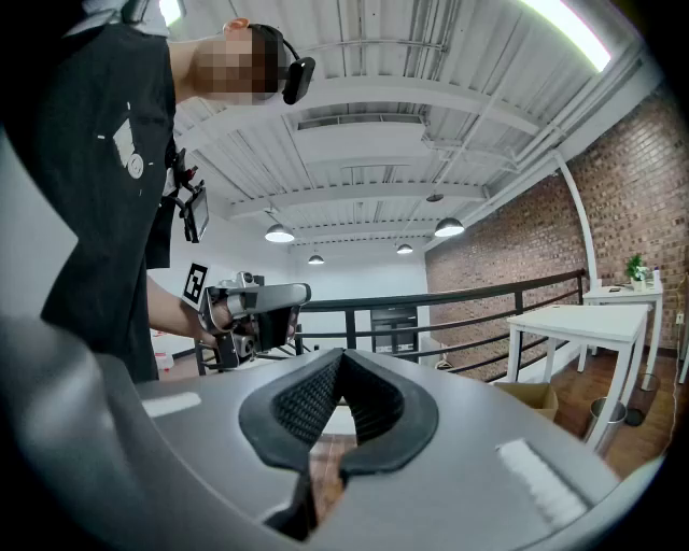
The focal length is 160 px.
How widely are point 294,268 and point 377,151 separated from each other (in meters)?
5.39

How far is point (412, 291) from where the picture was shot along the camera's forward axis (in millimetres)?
6041

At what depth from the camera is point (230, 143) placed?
5.480 ft

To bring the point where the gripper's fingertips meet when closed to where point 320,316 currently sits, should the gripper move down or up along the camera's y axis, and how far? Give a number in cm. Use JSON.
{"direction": "down", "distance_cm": 155.6}

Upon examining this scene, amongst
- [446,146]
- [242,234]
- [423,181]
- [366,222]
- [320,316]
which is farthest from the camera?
[320,316]

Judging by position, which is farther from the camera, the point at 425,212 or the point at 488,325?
the point at 425,212

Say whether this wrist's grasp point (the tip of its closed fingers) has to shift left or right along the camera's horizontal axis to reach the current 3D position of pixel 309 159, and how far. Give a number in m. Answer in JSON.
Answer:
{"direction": "left", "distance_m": 0.456}

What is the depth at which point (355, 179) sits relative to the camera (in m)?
2.78

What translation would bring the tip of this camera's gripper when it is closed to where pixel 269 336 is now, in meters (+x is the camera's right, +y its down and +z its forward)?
(-0.124, 0.057, 0.154)

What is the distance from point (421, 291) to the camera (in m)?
6.02

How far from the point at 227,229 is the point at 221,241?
0.34 metres

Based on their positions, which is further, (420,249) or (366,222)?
(420,249)

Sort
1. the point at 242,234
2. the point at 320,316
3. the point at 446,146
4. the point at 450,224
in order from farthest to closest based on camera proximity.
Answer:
the point at 320,316 > the point at 242,234 > the point at 450,224 > the point at 446,146

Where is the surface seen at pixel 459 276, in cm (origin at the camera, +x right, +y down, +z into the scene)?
(326.2, 7.4, 411.6)

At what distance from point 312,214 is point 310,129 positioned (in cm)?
279.8

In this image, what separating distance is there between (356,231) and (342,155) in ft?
10.16

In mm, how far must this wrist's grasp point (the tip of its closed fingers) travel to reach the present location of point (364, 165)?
2458

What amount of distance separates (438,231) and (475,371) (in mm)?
3498

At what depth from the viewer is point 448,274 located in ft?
15.44

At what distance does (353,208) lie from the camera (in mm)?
3939

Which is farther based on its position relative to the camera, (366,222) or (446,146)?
(366,222)

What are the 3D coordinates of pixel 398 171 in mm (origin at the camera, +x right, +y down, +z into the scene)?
(954, -1803, 2541)

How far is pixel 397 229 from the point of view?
4.76 metres

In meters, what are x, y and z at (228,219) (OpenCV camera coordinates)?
(-2.678, -1.258, 3.207)

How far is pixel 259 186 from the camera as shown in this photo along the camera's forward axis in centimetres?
279.1

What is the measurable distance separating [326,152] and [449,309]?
17.496 ft

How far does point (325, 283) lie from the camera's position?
625.5 centimetres
